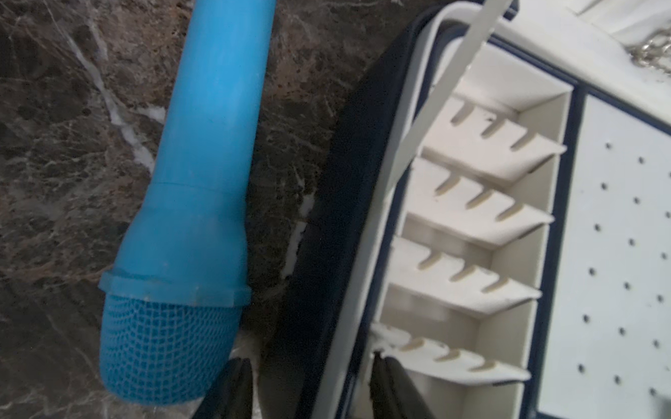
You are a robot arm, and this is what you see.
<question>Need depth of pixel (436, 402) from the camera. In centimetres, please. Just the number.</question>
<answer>12.0</answer>
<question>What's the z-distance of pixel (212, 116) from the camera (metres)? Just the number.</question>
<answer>0.116</answer>
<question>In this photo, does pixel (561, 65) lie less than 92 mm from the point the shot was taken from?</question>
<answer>No.</answer>
